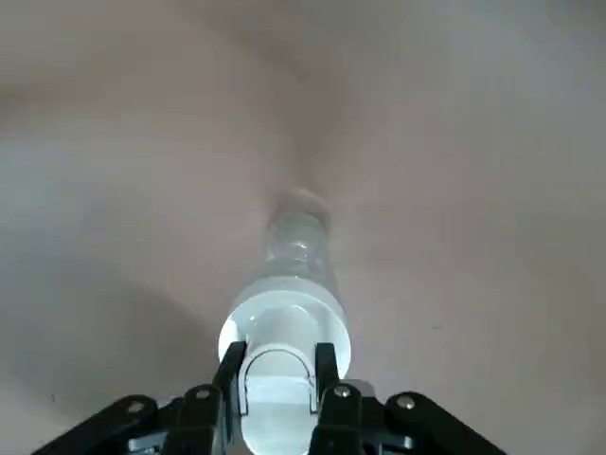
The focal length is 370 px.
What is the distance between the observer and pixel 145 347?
1.337 ft

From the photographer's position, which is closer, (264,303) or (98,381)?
(264,303)

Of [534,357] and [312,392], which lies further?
[534,357]

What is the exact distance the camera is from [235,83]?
1.154 feet

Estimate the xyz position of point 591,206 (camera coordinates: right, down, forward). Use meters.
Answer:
(0.285, -0.023, 0.361)

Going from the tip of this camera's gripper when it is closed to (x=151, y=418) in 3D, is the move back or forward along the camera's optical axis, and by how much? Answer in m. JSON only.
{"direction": "back", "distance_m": 0.052}

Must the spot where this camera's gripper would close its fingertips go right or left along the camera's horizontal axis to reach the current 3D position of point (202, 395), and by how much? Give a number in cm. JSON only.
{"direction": "left", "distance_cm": 2.2}

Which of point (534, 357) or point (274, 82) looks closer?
point (274, 82)

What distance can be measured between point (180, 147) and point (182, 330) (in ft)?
0.645

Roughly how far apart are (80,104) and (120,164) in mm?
68

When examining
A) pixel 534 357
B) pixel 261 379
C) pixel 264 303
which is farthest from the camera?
pixel 534 357

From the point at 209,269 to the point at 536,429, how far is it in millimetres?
405

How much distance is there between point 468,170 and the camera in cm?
35.9

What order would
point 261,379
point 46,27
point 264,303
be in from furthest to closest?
point 46,27
point 264,303
point 261,379

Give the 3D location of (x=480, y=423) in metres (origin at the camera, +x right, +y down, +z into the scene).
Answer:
(0.199, 0.219, 0.411)

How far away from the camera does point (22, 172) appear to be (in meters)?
0.375

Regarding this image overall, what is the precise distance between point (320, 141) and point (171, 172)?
15.3 cm

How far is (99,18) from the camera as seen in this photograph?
0.345 m

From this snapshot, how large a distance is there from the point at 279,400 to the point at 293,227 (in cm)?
23.4

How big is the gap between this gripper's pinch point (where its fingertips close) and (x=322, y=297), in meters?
0.031

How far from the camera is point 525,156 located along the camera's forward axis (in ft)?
1.164

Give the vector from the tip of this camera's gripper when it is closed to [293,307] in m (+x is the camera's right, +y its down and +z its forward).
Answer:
(0.004, -0.020, 0.006)

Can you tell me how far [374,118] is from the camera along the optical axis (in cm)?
35.3

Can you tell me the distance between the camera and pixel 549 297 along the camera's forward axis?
38.0cm

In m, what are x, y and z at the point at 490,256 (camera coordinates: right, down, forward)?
(0.191, 0.028, 0.374)

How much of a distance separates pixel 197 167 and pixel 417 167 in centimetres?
21.8

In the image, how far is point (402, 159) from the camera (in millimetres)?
360
